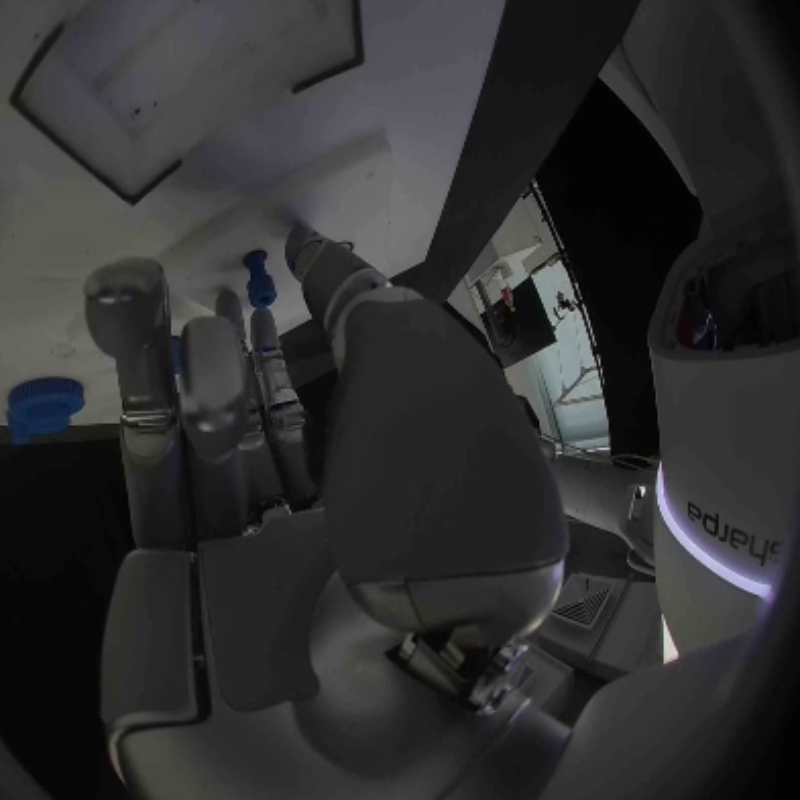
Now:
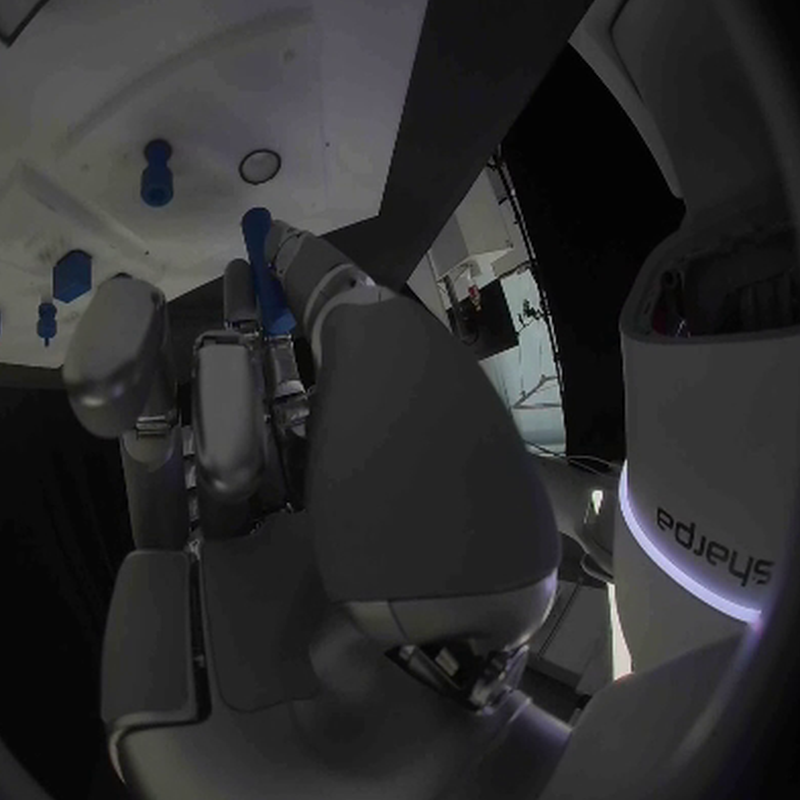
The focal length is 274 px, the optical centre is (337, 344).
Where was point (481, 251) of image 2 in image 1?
[511, 252]
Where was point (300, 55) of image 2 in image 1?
[375, 171]
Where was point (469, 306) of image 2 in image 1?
[503, 308]
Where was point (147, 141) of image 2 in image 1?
[247, 252]
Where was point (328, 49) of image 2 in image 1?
[397, 162]
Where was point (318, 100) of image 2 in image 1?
[386, 198]
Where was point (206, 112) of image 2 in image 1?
[297, 224]
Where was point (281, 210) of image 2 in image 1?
hidden
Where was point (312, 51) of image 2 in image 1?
[385, 166]
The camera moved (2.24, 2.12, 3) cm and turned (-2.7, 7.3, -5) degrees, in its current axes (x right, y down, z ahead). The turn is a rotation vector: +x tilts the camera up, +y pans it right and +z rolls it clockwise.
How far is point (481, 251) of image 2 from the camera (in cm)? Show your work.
In image 1: (511, 252)
Lens distortion: too large to triangulate
Estimated depth: about 143.0 cm
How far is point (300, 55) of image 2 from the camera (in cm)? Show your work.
In image 1: (375, 171)
Lens distortion: too large to triangulate
Estimated depth: about 8.0 cm
